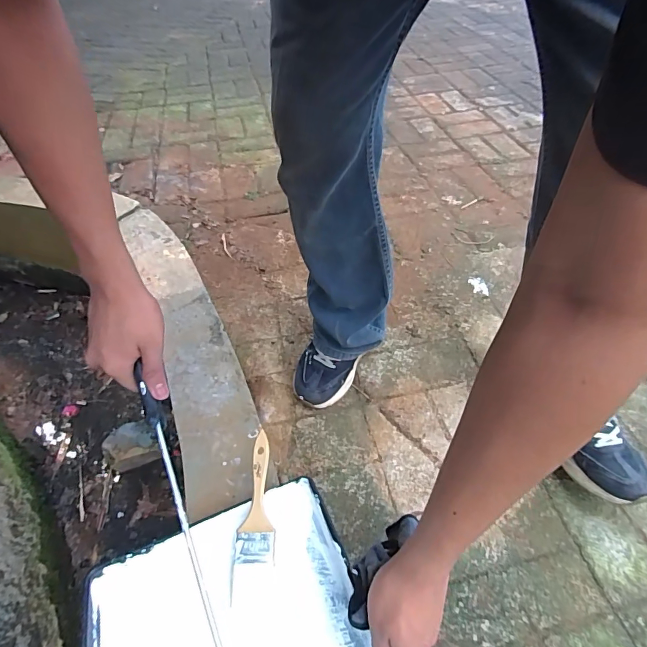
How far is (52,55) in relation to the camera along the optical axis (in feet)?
1.05

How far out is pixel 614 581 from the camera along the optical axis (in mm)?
593

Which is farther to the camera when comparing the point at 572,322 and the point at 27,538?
the point at 27,538

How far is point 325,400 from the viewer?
0.77 meters

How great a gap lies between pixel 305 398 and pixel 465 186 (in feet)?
3.09

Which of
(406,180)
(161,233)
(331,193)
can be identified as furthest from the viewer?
(406,180)

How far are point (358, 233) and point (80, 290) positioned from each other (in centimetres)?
120.2

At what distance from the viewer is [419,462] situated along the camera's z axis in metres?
0.71

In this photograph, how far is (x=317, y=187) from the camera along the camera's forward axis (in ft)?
1.86

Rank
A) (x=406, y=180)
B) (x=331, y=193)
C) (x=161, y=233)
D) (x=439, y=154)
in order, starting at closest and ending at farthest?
(x=331, y=193), (x=161, y=233), (x=406, y=180), (x=439, y=154)

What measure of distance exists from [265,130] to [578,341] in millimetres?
1619

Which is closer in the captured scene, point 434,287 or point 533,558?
point 533,558

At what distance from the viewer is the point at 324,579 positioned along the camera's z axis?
46.7 centimetres

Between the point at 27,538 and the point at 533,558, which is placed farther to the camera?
the point at 27,538

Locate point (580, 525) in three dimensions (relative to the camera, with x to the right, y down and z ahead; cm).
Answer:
(40.5, 31.8, 64.5)

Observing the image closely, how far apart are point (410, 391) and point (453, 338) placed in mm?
178

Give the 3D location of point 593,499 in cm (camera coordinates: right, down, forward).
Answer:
(44.4, 28.9, 67.2)

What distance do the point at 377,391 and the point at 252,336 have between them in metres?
0.30

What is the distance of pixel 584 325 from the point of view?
212mm

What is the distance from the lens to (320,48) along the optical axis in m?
0.44

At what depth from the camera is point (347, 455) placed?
0.73 metres

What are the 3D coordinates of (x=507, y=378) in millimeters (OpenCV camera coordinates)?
(113, 34, 250)

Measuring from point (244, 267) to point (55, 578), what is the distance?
771 millimetres
